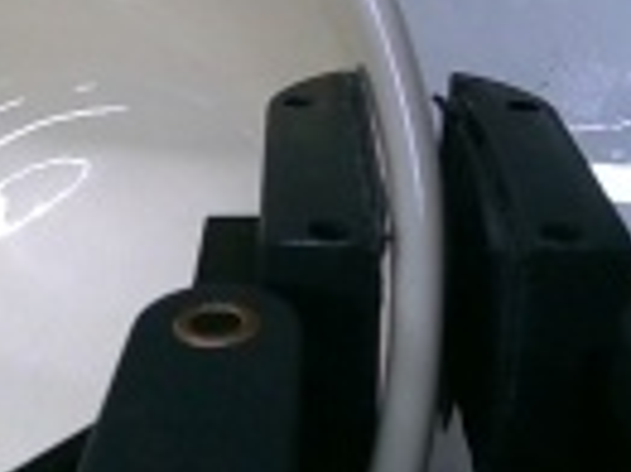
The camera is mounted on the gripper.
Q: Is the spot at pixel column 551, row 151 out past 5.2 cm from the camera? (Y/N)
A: Y
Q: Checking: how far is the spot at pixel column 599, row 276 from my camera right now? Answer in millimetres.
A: 75 mm
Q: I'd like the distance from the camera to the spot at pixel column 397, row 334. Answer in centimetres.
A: 8.0 cm
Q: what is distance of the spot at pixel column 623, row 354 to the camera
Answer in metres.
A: 0.070 m
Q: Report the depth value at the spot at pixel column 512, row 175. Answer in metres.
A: 0.084 m
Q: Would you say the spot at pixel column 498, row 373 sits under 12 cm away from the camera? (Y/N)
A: Y
